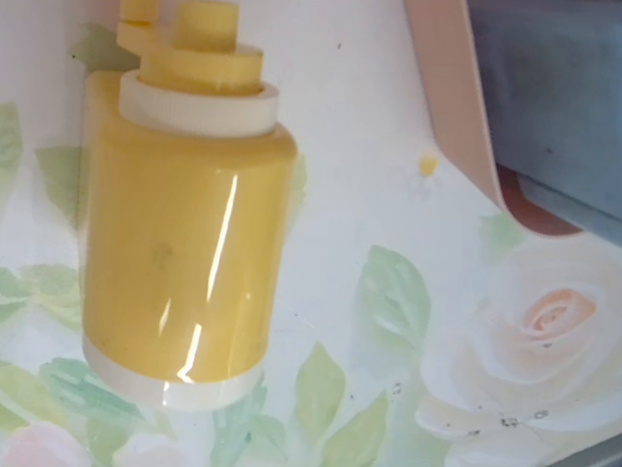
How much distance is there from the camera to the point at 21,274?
0.188 metres

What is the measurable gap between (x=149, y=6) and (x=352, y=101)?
0.086 m

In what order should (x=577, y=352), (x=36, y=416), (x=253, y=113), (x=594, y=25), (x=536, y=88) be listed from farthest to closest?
(x=577, y=352), (x=36, y=416), (x=536, y=88), (x=594, y=25), (x=253, y=113)

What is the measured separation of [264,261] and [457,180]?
0.132 metres

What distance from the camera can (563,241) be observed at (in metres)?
0.276

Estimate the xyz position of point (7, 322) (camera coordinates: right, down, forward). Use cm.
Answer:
(-11.4, 3.3, 19.3)

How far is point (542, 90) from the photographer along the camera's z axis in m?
0.187

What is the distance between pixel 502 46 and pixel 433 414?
0.162 metres

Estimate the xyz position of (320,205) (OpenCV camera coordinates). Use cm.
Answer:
(0.1, -1.0, 22.5)

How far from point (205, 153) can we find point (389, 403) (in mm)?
191

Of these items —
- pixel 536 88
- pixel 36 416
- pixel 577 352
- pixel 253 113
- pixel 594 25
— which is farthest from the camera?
pixel 577 352

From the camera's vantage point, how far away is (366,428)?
28.0cm

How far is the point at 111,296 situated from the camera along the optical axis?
0.129m

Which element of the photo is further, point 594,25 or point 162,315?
point 594,25

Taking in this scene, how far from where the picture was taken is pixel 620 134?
0.171m

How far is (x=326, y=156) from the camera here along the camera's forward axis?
21.8cm

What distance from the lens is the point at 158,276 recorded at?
124mm

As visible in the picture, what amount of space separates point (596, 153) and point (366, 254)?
0.282 feet

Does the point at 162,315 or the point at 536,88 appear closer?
the point at 162,315

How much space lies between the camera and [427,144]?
23.3 centimetres

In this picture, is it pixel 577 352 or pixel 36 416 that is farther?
pixel 577 352

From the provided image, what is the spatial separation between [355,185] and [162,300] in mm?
117

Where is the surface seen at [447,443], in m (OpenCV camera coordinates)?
(0.057, 0.090, 0.302)
